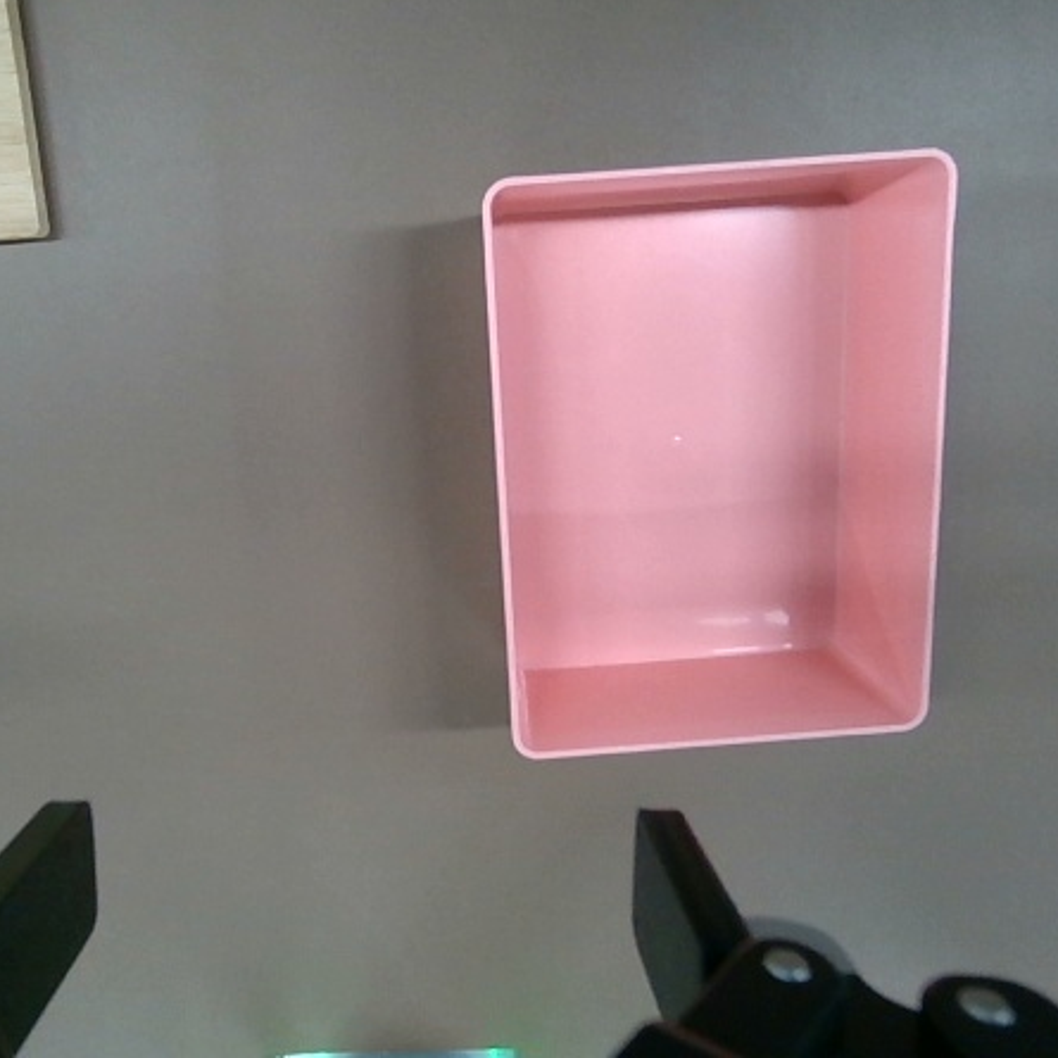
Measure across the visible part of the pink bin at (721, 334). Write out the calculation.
True size ≈ 25.3 cm
Edge pixels: (497, 467), (941, 442)
Size in the image = √((941 - 497)² + (467 - 442)²) = 445 px
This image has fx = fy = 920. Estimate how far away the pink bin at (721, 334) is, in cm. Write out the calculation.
Distance from the camera = focal length · true size / size in the image = 920 · 25.3 / 445 = 52.3 cm
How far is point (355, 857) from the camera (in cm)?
65.5
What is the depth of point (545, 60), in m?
0.54
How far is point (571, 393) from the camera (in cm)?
58.1
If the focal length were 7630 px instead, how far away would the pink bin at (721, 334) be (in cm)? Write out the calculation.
Distance from the camera = focal length · true size / size in the image = 7630 · 25.3 / 445 = 433.8 cm
